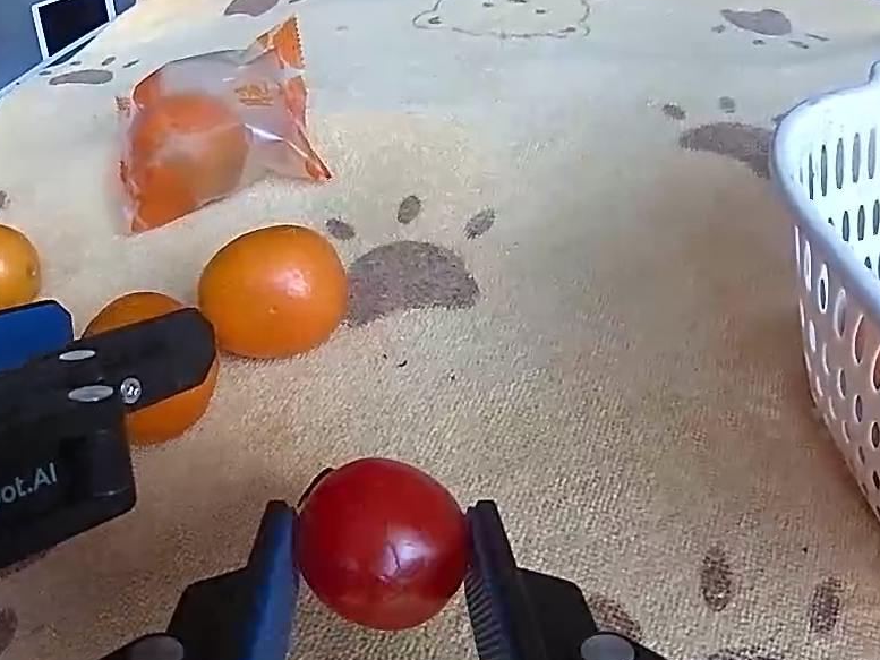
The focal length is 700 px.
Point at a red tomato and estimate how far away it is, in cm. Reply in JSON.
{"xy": [379, 534], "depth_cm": 10.9}
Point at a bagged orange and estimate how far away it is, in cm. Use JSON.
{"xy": [215, 120], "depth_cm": 24.4}
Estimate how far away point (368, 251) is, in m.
0.233
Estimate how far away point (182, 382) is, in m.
0.157
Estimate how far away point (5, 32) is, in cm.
310.0
